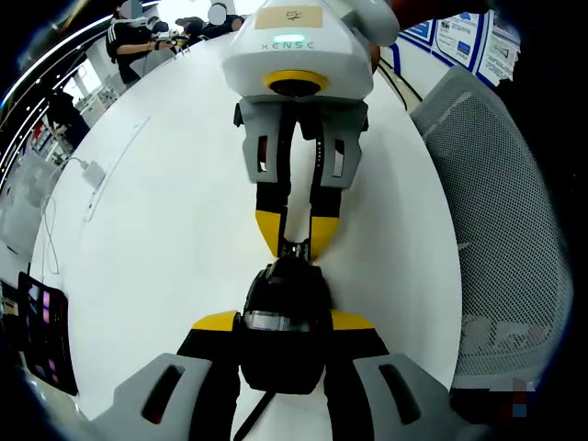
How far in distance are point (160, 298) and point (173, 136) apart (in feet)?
0.913

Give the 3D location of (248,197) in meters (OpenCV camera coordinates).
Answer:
(-0.046, -0.029, 0.213)

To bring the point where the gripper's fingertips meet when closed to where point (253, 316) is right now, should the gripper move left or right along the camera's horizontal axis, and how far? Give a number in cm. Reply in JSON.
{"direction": "left", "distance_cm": 2.1}

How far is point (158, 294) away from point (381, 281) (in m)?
0.236

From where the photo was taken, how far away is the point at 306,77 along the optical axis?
61mm

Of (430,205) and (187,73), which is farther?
(187,73)

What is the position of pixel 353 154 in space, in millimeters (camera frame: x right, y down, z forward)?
(45, -49, 125)

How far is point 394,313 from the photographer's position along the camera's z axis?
154 millimetres

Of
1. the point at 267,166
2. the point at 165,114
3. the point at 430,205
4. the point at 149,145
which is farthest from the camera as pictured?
the point at 165,114

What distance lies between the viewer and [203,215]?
0.207 m

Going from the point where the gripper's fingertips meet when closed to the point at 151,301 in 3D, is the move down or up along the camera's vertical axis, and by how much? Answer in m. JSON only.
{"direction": "down", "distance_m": 0.029}

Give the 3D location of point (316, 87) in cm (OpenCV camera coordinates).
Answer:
(1.2, -5.8, 6.8)

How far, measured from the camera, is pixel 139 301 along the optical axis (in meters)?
0.165

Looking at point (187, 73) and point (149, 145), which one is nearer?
point (149, 145)

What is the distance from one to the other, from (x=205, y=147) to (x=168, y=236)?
0.471ft

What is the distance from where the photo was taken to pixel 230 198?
0.701ft

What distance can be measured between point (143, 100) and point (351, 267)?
2.566 feet

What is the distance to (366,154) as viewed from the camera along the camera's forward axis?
233 mm

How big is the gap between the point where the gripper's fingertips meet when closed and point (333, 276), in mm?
71

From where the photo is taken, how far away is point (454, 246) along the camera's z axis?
17.4 centimetres

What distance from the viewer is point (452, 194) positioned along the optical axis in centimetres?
21.6

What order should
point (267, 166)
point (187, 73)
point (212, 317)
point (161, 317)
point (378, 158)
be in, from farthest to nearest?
point (187, 73) > point (378, 158) > point (161, 317) > point (267, 166) > point (212, 317)

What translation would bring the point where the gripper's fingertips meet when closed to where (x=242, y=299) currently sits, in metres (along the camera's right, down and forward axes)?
(-0.048, 0.011, 0.053)

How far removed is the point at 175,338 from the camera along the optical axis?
149 millimetres

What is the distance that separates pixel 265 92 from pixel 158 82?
33.50 inches

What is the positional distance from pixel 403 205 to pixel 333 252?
0.345 feet

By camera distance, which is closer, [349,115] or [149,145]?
[349,115]
